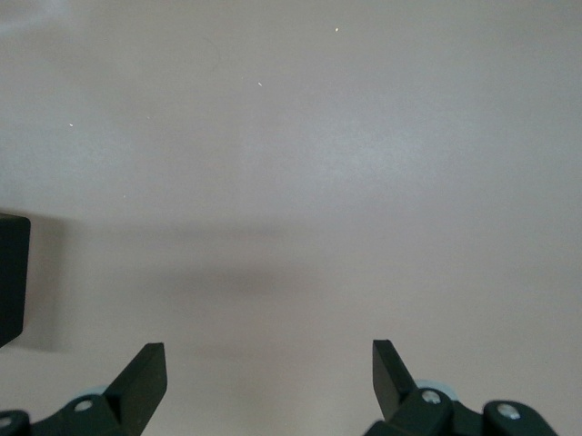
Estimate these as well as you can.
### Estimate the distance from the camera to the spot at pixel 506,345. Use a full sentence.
The camera sees the spot at pixel 506,345 at a depth of 61.3 centimeters.

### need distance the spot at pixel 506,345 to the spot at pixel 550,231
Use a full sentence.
The estimated distance from the spot at pixel 550,231 to the spot at pixel 506,345 is 21.2 centimeters.

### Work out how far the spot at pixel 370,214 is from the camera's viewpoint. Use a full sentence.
The range from the camera to the spot at pixel 370,214 is 60.2 centimeters.

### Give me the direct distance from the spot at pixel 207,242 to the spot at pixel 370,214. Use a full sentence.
The spot at pixel 207,242 and the spot at pixel 370,214 are 28.8 centimeters apart.

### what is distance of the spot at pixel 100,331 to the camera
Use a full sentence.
Looking through the camera, the spot at pixel 100,331 is about 65.2 centimeters away.

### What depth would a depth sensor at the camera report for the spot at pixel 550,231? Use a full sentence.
In this image, the depth of the spot at pixel 550,231 is roughly 58.8 centimeters.

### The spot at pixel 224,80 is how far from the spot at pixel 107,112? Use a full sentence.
Taking depth into account, the spot at pixel 107,112 and the spot at pixel 224,80 are 21.2 centimeters apart.

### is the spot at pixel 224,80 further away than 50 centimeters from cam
Yes.

